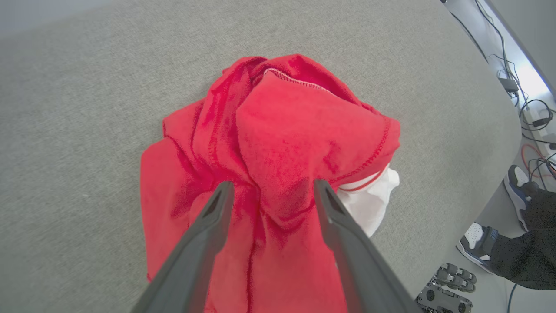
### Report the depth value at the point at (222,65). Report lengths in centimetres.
The point at (222,65) sits about 23.2 centimetres away.

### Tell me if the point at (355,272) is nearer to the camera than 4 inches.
Yep.

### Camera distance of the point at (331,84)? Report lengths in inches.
It's 6.4 inches away.

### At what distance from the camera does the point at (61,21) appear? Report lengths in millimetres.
I'd say 214 millimetres.

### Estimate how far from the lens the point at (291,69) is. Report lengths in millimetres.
It's 162 millimetres away.

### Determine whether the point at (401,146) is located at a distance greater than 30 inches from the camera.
Nope.

